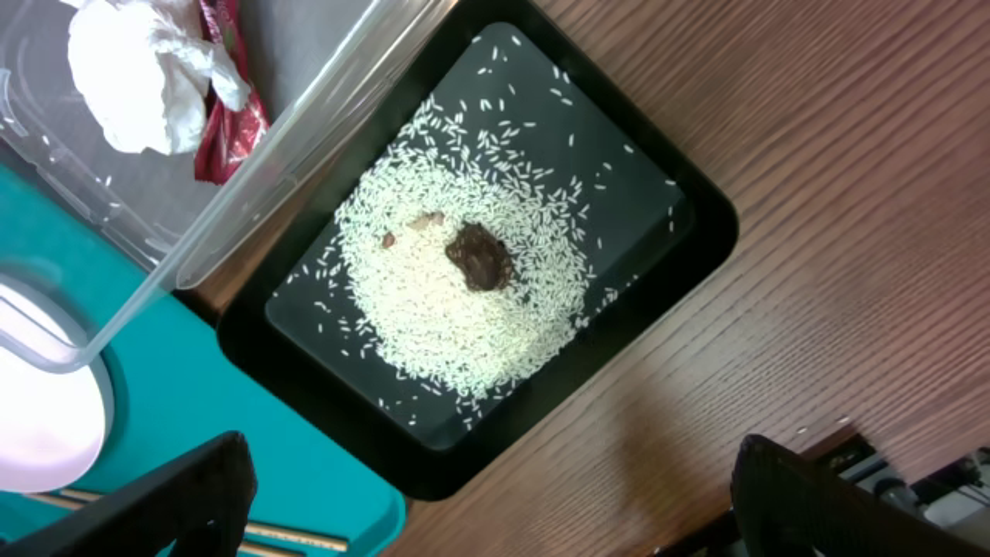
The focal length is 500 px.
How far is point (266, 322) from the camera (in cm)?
34.5
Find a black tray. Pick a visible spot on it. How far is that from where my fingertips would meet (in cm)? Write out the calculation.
Where the fingertips would meet: pixel (489, 461), depth ≈ 9.5 cm
Black tray: pixel (424, 454), depth ≈ 36.6 cm
Forward = object depth − fingertip depth = 36.6 − 9.5 = 27.1 cm
Right of the fingertips ≈ -4.8 cm
Down from the fingertips ≈ 9.5 cm
Distance = √(forward² + right² + down²) = √(27.1² + (-4.8)² + 9.5²) = 29.1 cm
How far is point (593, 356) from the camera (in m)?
0.311
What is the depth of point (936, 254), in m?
0.294
